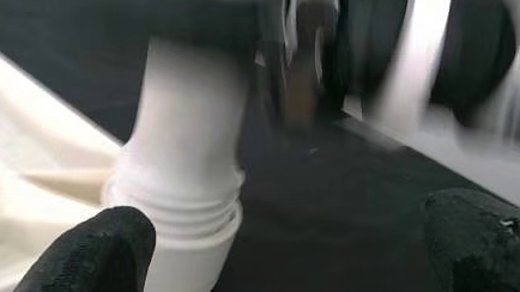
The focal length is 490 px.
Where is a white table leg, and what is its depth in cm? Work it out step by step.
Position in the image: (179, 174)
Opposite edges: (118, 160), (236, 197)
Size in pixels = √((236 − 118)² + (197 − 160)²) = 124 px
True size ≈ 4.6 cm
Depth = focal length × true size ÷ size in pixels = 490 × 4.6 ÷ 124 = 18.2 cm
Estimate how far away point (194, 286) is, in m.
0.194
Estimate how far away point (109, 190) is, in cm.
18.5
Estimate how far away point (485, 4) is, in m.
0.127
